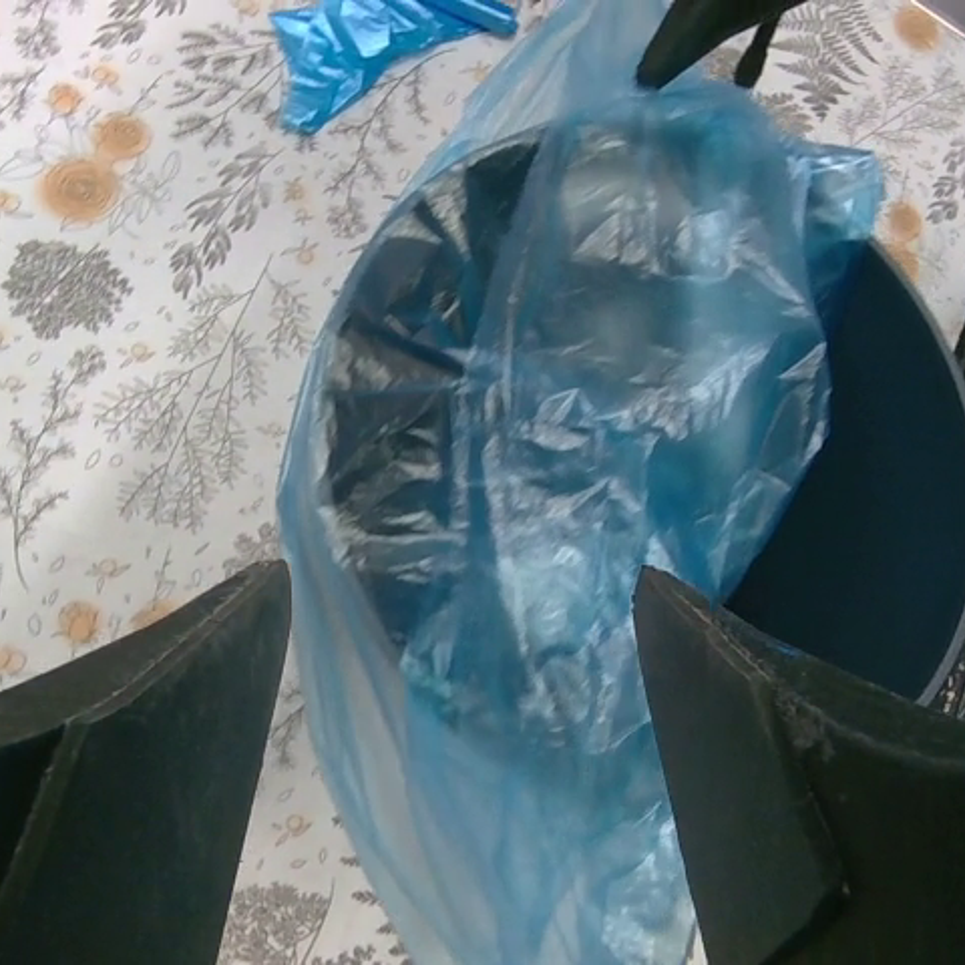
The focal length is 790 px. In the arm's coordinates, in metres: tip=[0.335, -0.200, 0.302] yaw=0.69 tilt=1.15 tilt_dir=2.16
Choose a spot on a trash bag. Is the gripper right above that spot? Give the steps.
Trash bag: pixel (567, 382)
Going straight down, the gripper lands at: (442, 597)
Error right in the picture ≈ 0.027 m
Error up in the picture ≈ 0.048 m
Picture right, in the arm's axes = (cos(yaw), sin(yaw)) = (cos(0.69), sin(0.69)) = (0.771, 0.637)
Picture up, in the arm's axes = (-sin(yaw), cos(yaw)) = (-0.637, 0.771)
Move = error right × picture right + error up × picture up = 0.027 × (0.771, 0.637) + 0.048 × (-0.637, 0.771) = (-0.010, 0.054) m
Goal = tip + move = (0.335, -0.200) + (-0.010, 0.054) = (0.325, -0.146) m
Length of the move = √((-0.010)² + 0.054²) = 0.055 m
Lined up (within 0.02 m)? 0.055 ≥ 0.02, so no
